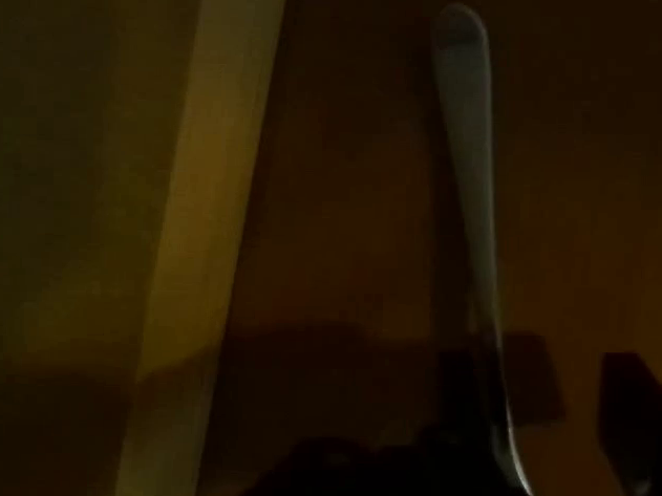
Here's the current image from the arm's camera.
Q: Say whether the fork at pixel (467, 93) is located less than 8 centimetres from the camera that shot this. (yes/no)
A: no
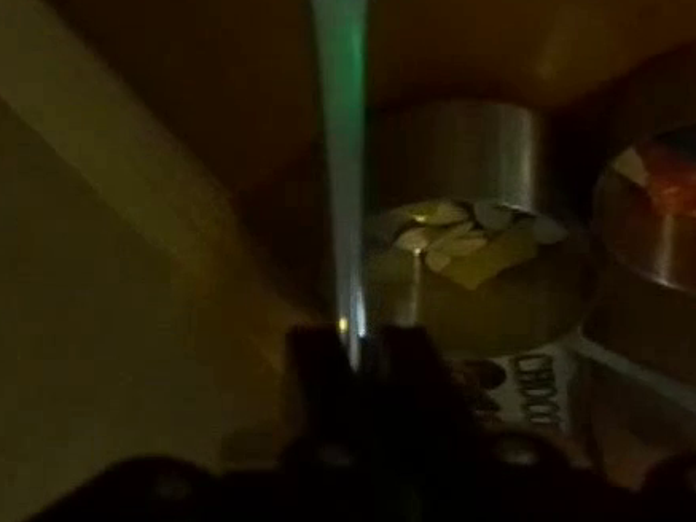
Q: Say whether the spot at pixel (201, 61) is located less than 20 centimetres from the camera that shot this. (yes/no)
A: no
